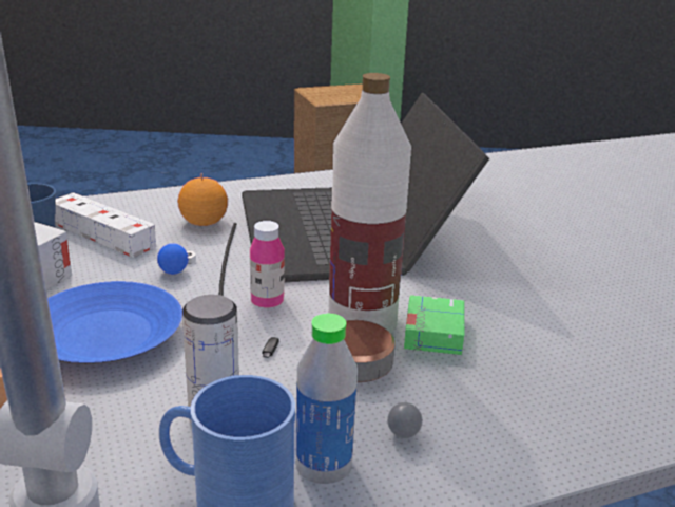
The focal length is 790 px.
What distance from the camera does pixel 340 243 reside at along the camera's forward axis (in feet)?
3.01

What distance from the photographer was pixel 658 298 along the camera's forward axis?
1.08 metres

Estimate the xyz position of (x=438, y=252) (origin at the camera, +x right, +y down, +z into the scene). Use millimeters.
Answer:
(151, -1, 1178)

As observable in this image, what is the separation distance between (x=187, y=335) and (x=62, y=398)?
0.493ft

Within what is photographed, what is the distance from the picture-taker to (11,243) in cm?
53.9

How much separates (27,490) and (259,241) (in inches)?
16.71

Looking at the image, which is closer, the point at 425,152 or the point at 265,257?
the point at 265,257

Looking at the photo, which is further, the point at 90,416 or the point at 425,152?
the point at 425,152

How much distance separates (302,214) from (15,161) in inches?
29.41

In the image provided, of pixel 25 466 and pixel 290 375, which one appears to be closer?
pixel 25 466

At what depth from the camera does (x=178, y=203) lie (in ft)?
3.96

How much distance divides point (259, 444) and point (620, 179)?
42.56 inches

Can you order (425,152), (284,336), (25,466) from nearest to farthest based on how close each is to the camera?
(25,466) → (284,336) → (425,152)

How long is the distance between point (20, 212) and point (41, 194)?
2.136 feet

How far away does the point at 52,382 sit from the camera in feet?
1.99

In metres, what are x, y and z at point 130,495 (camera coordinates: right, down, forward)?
(-0.188, 0.220, 0.714)

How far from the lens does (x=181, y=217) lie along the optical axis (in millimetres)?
1261

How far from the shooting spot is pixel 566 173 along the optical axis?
4.917ft

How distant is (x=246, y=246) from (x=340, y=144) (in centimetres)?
34.7

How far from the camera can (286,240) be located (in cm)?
117.1

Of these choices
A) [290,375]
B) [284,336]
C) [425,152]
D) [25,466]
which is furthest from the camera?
[425,152]

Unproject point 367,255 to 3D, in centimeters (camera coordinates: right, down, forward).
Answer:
(3.5, 0.2, 90.8)

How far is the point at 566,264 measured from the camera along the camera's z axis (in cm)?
115.8
